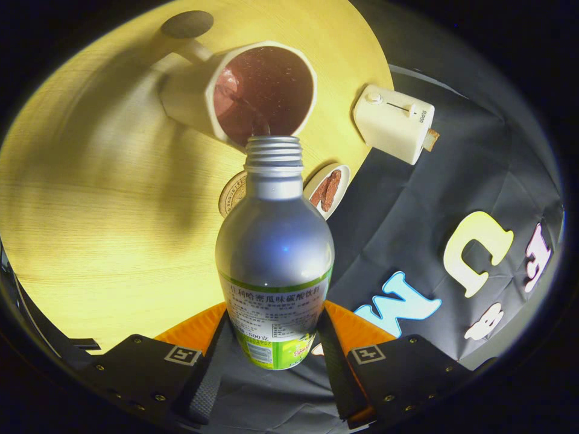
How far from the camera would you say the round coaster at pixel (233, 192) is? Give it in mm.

approx. 253 mm

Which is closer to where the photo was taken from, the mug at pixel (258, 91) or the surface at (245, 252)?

the surface at (245, 252)

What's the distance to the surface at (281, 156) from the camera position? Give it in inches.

approx. 3.1 in

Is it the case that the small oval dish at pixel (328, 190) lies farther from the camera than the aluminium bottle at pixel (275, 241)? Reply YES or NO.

YES

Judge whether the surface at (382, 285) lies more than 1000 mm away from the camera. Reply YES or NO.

NO

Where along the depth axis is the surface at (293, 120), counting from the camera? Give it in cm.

approx. 13.7 cm

